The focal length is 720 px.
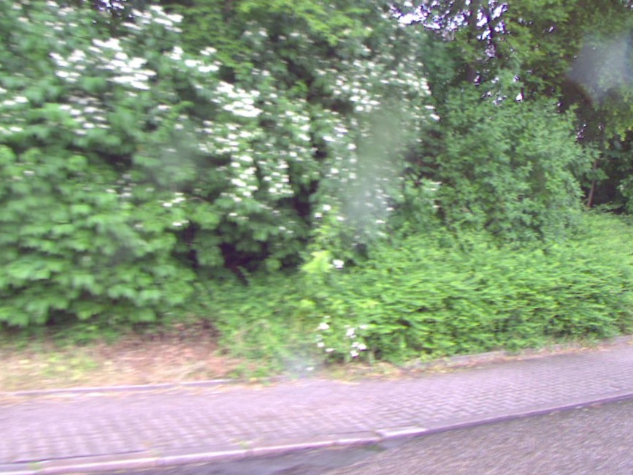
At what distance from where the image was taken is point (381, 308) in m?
8.39

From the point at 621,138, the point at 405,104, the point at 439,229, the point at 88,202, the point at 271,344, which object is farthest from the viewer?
the point at 621,138

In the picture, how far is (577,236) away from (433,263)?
14.9ft

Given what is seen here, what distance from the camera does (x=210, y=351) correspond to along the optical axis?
25.9 ft

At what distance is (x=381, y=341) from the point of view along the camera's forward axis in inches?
354

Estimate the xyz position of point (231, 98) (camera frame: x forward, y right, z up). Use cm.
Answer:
(720, -86, 133)

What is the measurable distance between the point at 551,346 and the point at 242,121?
5.20 m

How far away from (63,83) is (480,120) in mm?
7336

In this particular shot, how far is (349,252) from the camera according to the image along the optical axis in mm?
8838

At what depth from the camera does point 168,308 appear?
784 cm

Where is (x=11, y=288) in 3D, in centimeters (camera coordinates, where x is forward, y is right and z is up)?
(726, -318, -51)

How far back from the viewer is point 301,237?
29.9ft

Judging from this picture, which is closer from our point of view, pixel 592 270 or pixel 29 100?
pixel 29 100

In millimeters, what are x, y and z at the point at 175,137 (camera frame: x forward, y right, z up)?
(7792, -1543, 1045)

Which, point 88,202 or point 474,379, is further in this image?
point 474,379

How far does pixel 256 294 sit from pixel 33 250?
8.82 feet

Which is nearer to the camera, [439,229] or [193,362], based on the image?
[193,362]

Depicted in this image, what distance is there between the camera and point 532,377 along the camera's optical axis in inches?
331

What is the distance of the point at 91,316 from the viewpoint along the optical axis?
7809 mm

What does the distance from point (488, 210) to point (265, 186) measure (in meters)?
4.10

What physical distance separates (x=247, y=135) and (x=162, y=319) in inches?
86.3

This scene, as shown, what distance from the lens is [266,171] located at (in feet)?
27.0

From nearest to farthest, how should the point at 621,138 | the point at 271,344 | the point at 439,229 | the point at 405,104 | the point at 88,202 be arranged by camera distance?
the point at 88,202 < the point at 271,344 < the point at 405,104 < the point at 439,229 < the point at 621,138
